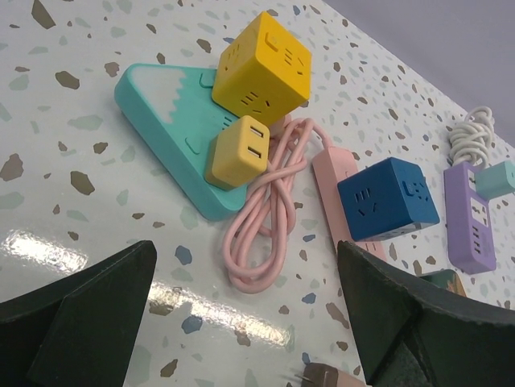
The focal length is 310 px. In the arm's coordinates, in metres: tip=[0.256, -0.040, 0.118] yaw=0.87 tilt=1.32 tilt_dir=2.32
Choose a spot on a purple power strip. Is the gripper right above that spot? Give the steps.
Purple power strip: at (469, 226)
Where the gripper would land: (185, 285)
Gap right in the picture ≈ 0.352 m
Gap up in the picture ≈ 0.096 m
Picture right, in the arm's axes = (cos(yaw), sin(yaw)) = (cos(0.87), sin(0.87)) = (0.645, 0.764)
Picture up, in the arm's axes = (-sin(yaw), cos(yaw)) = (-0.764, 0.645)
Move = gap right × picture right + gap up × picture up = 0.352 × (0.645, 0.764) + 0.096 × (-0.764, 0.645) = (0.154, 0.331) m
Goal = tip + move = (0.256, -0.040) + (0.154, 0.331) = (0.410, 0.291) m
Distance to move = √(0.154² + 0.331²) = 0.365 m
Lined up (within 0.02 m)? 0.365 ≥ 0.02, so no
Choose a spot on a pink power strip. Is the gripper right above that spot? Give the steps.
Pink power strip: at (335, 165)
Where the gripper would land: (185, 285)
Gap right in the picture ≈ 0.131 m
Gap up in the picture ≈ 0.124 m
Picture right, in the arm's axes = (cos(yaw), sin(yaw)) = (cos(0.87), sin(0.87)) = (0.645, 0.764)
Picture up, in the arm's axes = (-sin(yaw), cos(yaw)) = (-0.764, 0.645)
Move = gap right × picture right + gap up × picture up = 0.131 × (0.645, 0.764) + 0.124 × (-0.764, 0.645) = (-0.010, 0.180) m
Goal = tip + move = (0.256, -0.040) + (-0.010, 0.180) = (0.246, 0.140) m
Distance to move = √((-0.010)² + 0.180²) = 0.180 m
Lined up (within 0.02 m)? 0.180 ≥ 0.02, so no
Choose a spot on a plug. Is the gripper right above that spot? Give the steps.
Plug: at (238, 152)
Where the gripper would land: (185, 285)
Gap right in the picture ≈ 0.007 m
Gap up in the picture ≈ 0.074 m
Picture right, in the arm's axes = (cos(yaw), sin(yaw)) = (cos(0.87), sin(0.87)) = (0.645, 0.764)
Picture up, in the arm's axes = (-sin(yaw), cos(yaw)) = (-0.764, 0.645)
Move = gap right × picture right + gap up × picture up = 0.007 × (0.645, 0.764) + 0.074 × (-0.764, 0.645) = (-0.052, 0.053) m
Goal = tip + move = (0.256, -0.040) + (-0.052, 0.053) = (0.204, 0.013) m
Distance to move = √((-0.052)² + 0.053²) = 0.074 m
Lined up (within 0.02 m)? 0.074 ≥ 0.02, so no
